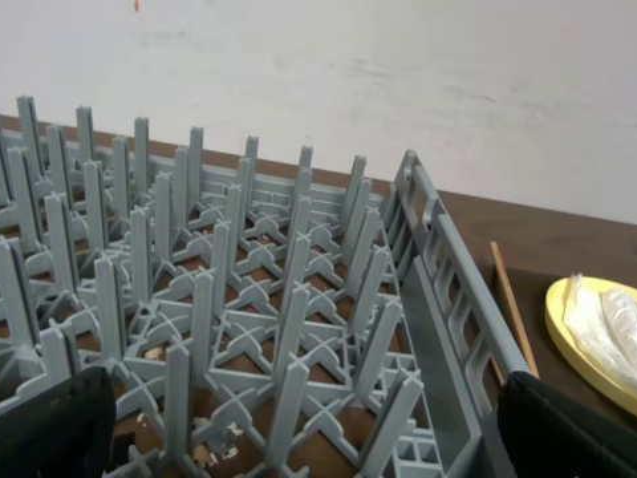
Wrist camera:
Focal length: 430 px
Prompt: depth check: the spot at x=592, y=384 beyond the spot at x=474, y=444? Reply YES or NO.
Response: YES.

Prompt: In three-dimensional space, how far apart are the spot at x=474, y=444 and the spot at x=167, y=21?
Response: Around 538 millimeters.

Prompt: quick q: the spot at x=481, y=359 farther from cam than the spot at x=167, y=21? Reply YES or NO.
Response: NO.

Prompt: How much distance separates the camera from the spot at x=554, y=425?
Response: Around 77 millimeters.

